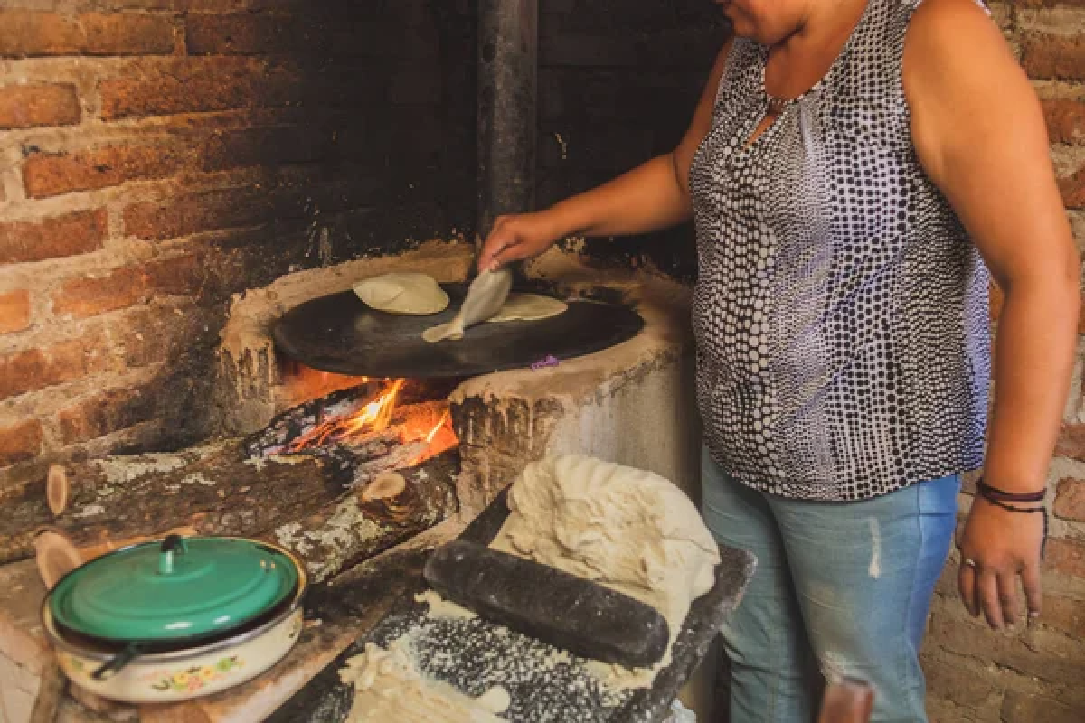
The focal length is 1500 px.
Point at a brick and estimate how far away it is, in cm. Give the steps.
Position in the image: (198, 87)
Edge pixels: (102, 94), (301, 80)
Span in the image = √((301 - 102)² + (94 - 80)²) = 199 px
Physical span ≈ 28.3 cm
Depth = focal length · physical span / span in the image = 1500 · 28.3 / 199 = 213.3 cm
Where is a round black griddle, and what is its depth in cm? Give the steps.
Position in the image: (416, 356)
Edge pixels: (275, 342), (641, 328)
Span in the image = √((641 - 275)² + (342 - 328)²) = 366 px
Physical span ≈ 50.7 cm
Depth = focal length · physical span / span in the image = 1500 · 50.7 / 366 = 207.8 cm
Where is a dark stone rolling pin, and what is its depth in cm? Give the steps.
Position in the image: (548, 604)
Edge pixels: (429, 561), (666, 647)
Span in the image = √((666 - 429)² + (647 - 561)²) = 252 px
Physical span ≈ 24.8 cm
Depth = focal length · physical span / span in the image = 1500 · 24.8 / 252 = 147.6 cm
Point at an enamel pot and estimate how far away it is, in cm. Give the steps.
Position in the image: (176, 617)
Edge pixels: (49, 638), (304, 593)
Span in the image = √((304 - 49)² + (638 - 593)²) = 259 px
Physical span ≈ 25.1 cm
Depth = focal length · physical span / span in the image = 1500 · 25.1 / 259 = 145.4 cm
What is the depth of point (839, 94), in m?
1.62
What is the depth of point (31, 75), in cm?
190.1
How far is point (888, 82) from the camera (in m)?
1.58
